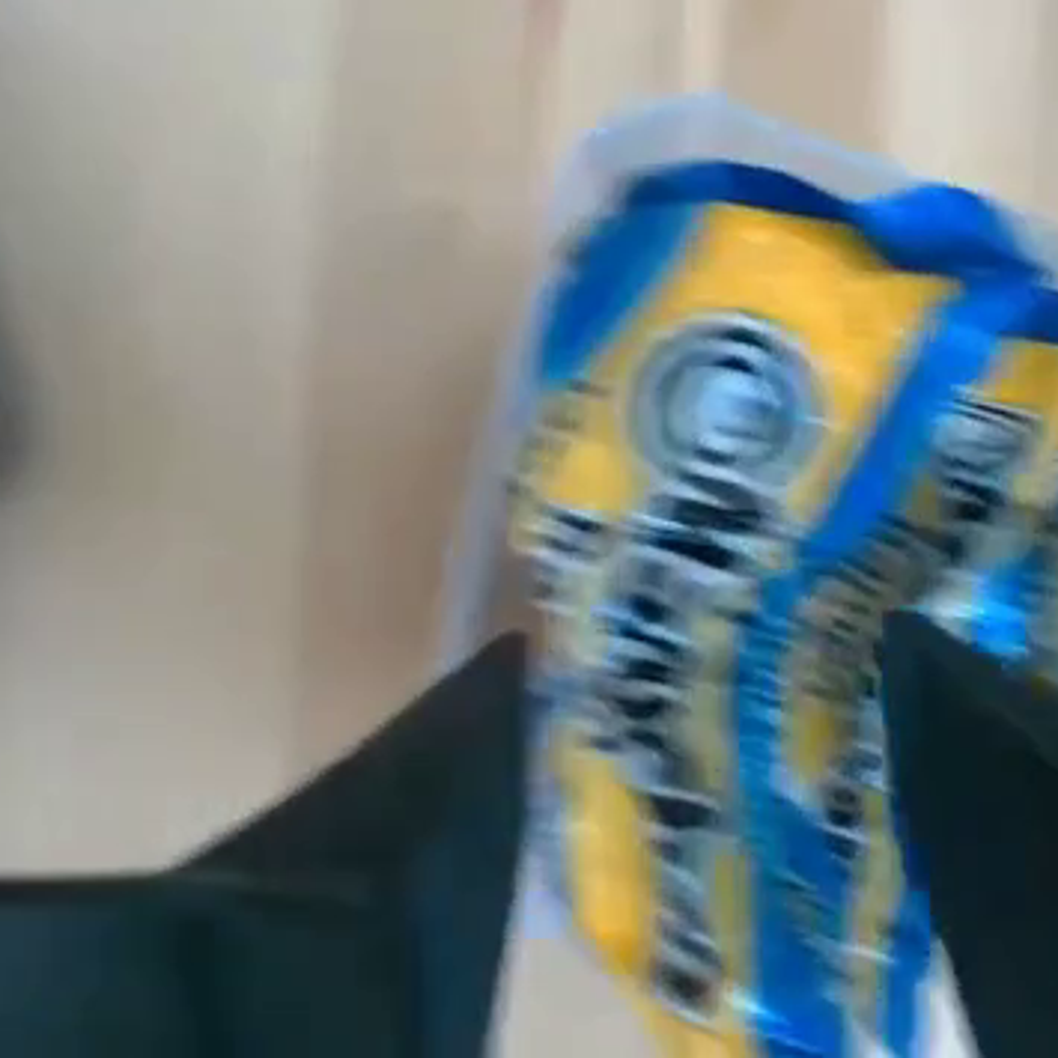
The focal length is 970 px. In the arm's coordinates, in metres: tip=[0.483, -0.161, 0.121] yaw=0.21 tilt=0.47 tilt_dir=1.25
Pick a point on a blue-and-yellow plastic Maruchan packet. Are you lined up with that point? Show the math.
Blue-and-yellow plastic Maruchan packet: pixel (770, 317)
Spot straight below the gripper: (626, 665)
Offset right in the picture ~ 0.019 m
Offset up in the picture ~ 0.049 m
Picture right, in the arm's axes = (cos(yaw), sin(yaw)) = (cos(0.21), sin(0.21)) = (0.978, 0.208)
Picture up, in the arm's axes = (-sin(yaw), cos(yaw)) = (-0.208, 0.978)
Move = offset right * picture right + offset up * picture up = 0.019 * (0.978, 0.208) + 0.049 * (-0.208, 0.978) = (0.008, 0.052) m
Target = tip + move = (0.483, -0.161) + (0.008, 0.052) = (0.491, -0.109) m
Length of the move = sqrt(0.008**2 + 0.052**2) = 0.053 m
Lined up (within 0.02 m)? 0.053 >= 0.02, so no
